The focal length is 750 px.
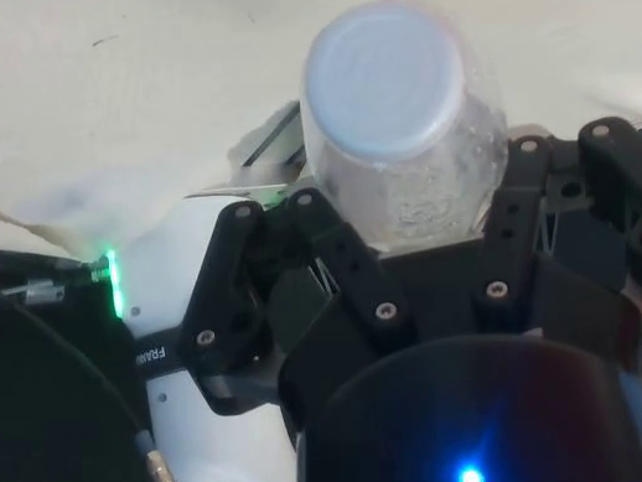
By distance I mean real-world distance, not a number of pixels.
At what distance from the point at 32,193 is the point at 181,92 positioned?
0.618ft

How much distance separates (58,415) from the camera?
85.7 cm

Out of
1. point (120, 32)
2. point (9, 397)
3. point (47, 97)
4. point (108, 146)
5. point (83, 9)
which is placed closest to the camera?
point (83, 9)

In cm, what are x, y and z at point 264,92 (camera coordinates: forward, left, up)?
(50.4, 3.8, 10.0)

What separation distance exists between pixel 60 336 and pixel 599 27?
61.5 centimetres

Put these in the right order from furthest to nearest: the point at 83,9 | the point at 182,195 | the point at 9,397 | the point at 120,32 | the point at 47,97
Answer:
the point at 9,397
the point at 182,195
the point at 47,97
the point at 120,32
the point at 83,9

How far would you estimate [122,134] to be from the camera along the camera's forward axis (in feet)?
1.72

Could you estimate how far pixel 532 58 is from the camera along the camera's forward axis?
1.792 feet

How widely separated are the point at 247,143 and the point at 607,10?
272 mm

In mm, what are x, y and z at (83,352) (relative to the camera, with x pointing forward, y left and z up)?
(836, 262, -123)

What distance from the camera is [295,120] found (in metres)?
0.57

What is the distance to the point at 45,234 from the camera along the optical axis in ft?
2.12

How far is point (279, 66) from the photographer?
0.47 meters

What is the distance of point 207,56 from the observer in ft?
1.44

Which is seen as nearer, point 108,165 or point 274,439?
point 108,165

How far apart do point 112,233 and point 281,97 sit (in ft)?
0.70

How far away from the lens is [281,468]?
61.3 cm

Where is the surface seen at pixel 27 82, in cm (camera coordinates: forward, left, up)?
(42.8, 16.5, 9.0)

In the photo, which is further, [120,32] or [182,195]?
[182,195]

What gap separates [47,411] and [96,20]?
600 mm

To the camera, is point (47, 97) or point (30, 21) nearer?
point (30, 21)

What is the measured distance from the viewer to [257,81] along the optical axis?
0.48 m
